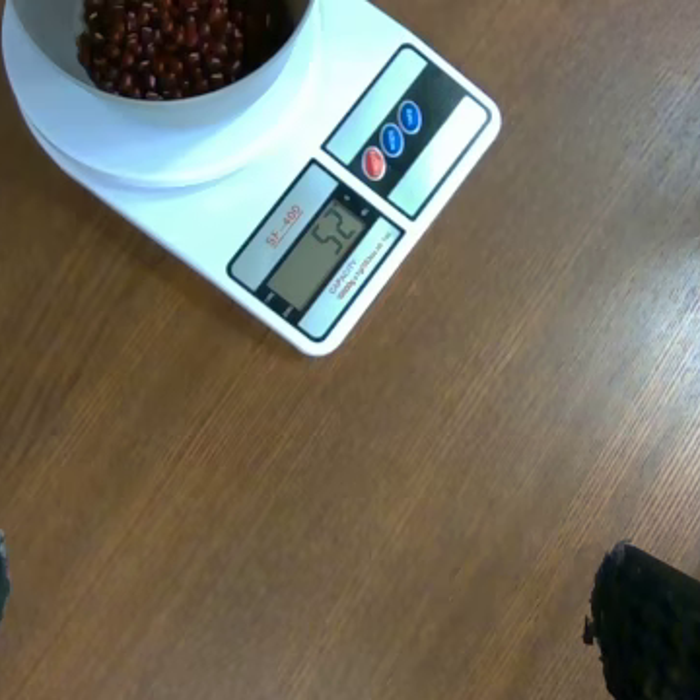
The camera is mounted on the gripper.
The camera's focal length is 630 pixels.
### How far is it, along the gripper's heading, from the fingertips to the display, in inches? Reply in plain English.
8.6 inches.

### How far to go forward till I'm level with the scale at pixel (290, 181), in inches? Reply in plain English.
That'd be 8.9 inches.

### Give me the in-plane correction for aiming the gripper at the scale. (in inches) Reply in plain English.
Translate 0.4 inches to the left and 0.6 inches up.

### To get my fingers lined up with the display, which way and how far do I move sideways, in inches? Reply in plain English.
It comes to 0.4 inches to the right.

